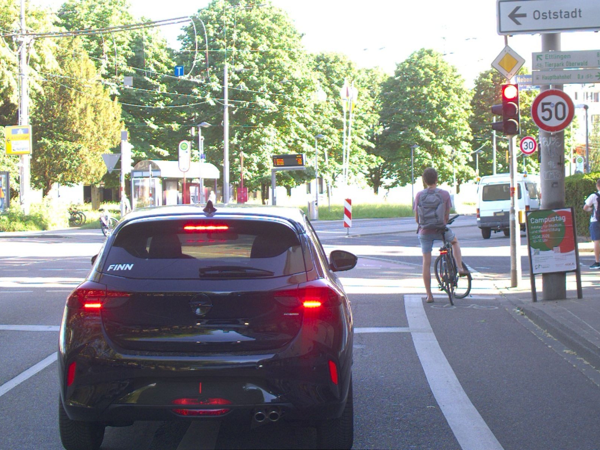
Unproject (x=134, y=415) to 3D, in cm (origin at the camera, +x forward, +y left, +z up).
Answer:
(691, 89, -102)

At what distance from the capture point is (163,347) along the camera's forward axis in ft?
22.9

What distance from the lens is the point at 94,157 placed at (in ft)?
208

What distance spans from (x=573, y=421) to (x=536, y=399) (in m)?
0.97

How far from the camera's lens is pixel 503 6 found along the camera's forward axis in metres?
17.4

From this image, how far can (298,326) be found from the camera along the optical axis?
6.91 metres

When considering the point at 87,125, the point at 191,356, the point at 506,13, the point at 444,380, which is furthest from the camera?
the point at 87,125

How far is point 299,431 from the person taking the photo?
735cm

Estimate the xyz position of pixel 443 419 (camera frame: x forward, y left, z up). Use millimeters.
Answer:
(8778, -979, -1318)

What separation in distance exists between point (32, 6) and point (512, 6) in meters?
50.2

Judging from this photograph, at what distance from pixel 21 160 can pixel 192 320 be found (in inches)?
2197

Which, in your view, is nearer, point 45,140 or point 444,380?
point 444,380

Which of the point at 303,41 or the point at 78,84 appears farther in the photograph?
the point at 303,41

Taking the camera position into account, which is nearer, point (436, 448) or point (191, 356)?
point (191, 356)

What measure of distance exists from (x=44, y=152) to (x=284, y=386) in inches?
1937

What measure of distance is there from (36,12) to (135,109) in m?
19.7

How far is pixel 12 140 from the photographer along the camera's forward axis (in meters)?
60.7

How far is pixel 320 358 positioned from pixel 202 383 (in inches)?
25.7

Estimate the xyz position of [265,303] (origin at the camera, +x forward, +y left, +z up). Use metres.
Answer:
(6.98, 0.19, -0.42)

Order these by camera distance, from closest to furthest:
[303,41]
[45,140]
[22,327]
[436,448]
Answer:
1. [436,448]
2. [22,327]
3. [45,140]
4. [303,41]

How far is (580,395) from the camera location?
385 inches

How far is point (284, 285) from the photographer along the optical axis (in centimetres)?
699

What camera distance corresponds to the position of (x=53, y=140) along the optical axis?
62006 millimetres
